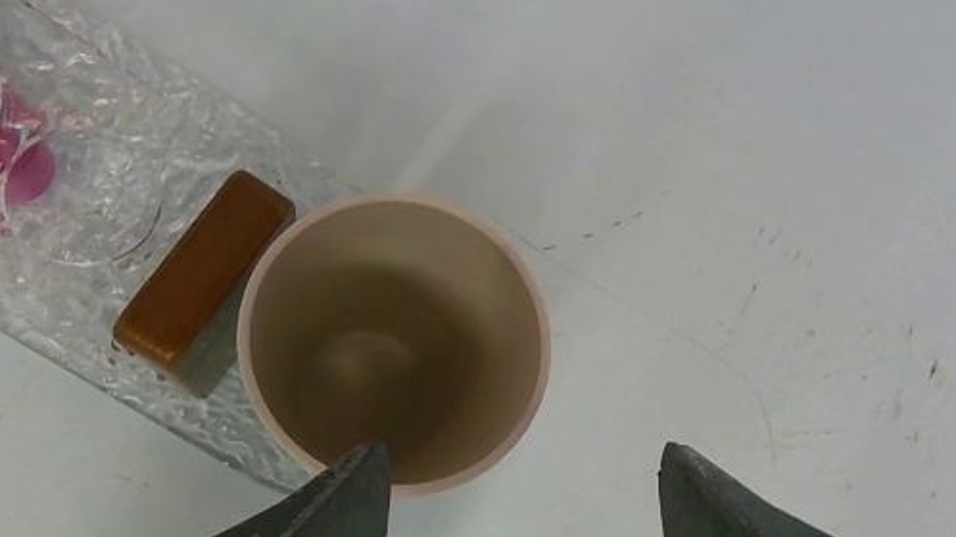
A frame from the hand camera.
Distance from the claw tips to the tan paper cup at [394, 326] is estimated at 14.3 centimeters.
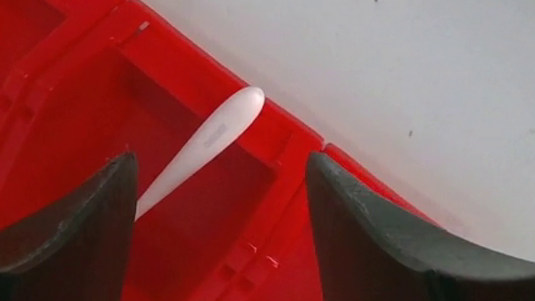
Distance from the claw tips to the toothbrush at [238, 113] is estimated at 5.1 centimeters.
